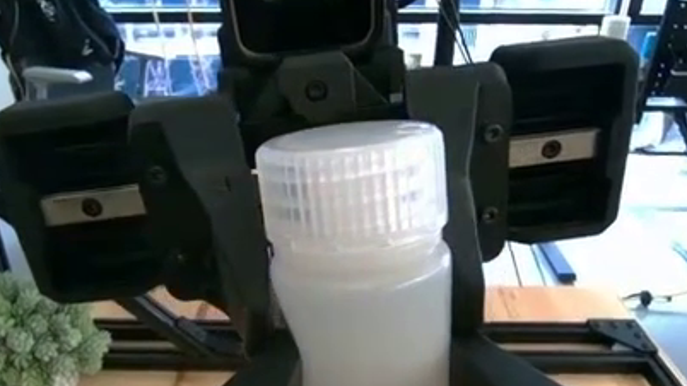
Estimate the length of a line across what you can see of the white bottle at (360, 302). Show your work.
True size ≈ 2.9 cm
Opposite edges: (281, 307), (449, 297)
Apparent size = √((449 − 281)² + (307 − 297)²) = 168 px
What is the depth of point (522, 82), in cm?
15.9
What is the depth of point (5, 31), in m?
2.192
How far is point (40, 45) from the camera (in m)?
2.255
